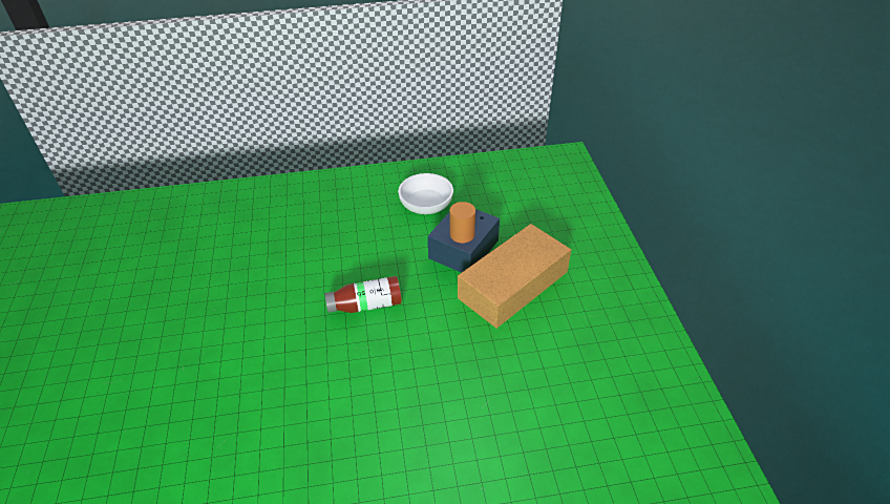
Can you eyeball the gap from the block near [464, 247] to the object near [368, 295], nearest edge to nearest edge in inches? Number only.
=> 3.3
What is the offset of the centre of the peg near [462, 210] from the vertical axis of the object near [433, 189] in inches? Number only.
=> 5.9
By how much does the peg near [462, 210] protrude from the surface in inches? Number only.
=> 2.0
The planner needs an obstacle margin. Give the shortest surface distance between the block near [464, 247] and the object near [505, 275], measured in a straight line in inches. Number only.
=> 0.8
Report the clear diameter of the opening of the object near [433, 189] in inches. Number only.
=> 3.6
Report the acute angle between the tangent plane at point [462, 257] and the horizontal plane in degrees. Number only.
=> 90
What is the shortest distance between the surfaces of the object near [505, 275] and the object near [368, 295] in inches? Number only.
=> 3.5
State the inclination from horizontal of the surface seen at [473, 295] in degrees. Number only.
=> 89
